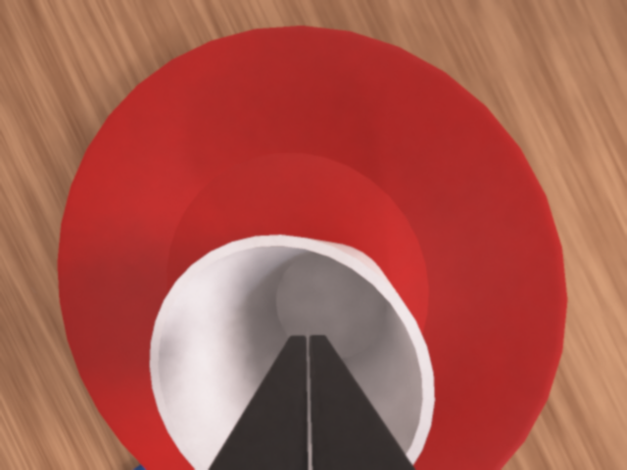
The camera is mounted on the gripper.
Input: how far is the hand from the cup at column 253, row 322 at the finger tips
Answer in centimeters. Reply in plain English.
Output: Straight-line range from the fingertips to the cup at column 253, row 322: 8.2 centimeters.
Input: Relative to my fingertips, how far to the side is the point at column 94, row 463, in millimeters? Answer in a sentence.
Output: Compared with the fingertips, the point at column 94, row 463 sits off to the side by 135 millimeters to the left.
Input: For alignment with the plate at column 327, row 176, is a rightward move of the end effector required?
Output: Yes
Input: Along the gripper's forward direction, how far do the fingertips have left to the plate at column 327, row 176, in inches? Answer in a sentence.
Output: The gripper's remaining advance to be level with the plate at column 327, row 176 is 4.2 inches.
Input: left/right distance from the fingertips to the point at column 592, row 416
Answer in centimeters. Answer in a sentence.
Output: The side-to-side move that centers the gripper on the point at column 592, row 416 is 13.2 centimeters to the right.
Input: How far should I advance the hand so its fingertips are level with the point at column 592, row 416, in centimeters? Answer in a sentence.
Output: The fingertips would draw level with the point at column 592, row 416 after a forward move of 4.7 centimeters.
